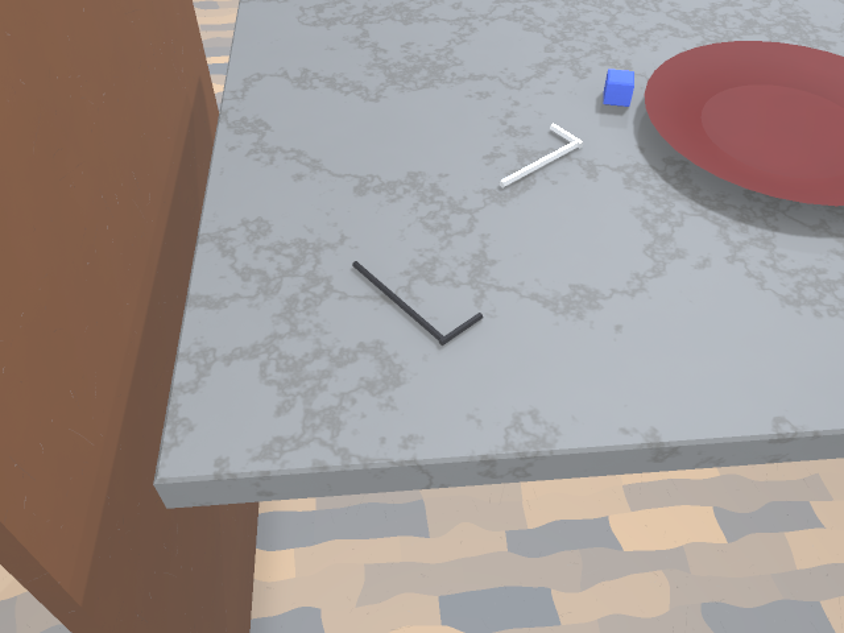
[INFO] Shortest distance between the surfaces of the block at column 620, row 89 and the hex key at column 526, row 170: 54 mm
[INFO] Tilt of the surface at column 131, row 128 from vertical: 0°
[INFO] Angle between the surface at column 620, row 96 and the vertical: 0°
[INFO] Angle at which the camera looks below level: 48°
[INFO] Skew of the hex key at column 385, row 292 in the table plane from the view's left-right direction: 49°
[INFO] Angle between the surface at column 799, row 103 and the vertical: 90°
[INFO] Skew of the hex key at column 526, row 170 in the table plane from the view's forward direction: 51°
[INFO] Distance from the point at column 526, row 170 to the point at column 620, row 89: 121 mm
